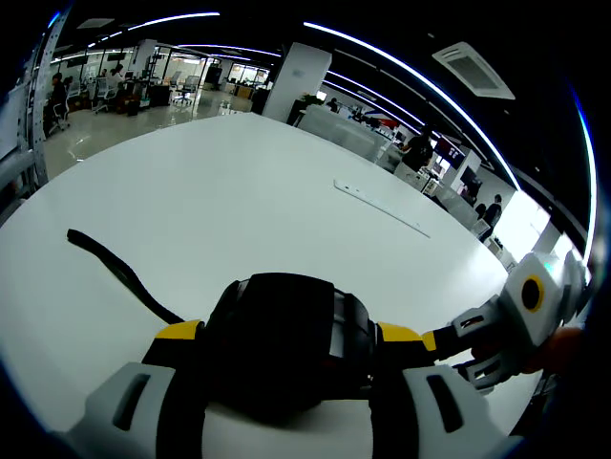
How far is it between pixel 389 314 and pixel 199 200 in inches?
10.29

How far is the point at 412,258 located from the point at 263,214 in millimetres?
270

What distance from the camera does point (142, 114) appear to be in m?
2.505

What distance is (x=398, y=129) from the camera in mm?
5132

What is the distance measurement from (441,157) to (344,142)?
3028mm

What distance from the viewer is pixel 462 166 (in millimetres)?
2869

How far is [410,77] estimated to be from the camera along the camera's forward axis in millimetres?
3116

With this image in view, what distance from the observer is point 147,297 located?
0.380 ft

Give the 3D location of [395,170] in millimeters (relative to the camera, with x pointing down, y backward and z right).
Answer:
(-944, -2743, 1530)

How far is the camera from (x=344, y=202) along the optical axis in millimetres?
381

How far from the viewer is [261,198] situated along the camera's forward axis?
0.279 m

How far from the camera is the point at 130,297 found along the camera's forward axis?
0.358ft

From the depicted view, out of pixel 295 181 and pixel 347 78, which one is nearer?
pixel 295 181

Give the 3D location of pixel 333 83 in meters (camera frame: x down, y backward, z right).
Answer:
(-4.383, -4.729, 1.104)

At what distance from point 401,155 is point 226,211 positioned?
320.1cm

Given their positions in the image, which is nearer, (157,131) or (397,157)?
(157,131)

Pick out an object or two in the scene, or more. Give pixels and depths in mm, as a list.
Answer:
- black tape measure case [283,340]: 60 mm
- white power strip [381,207]: 451 mm
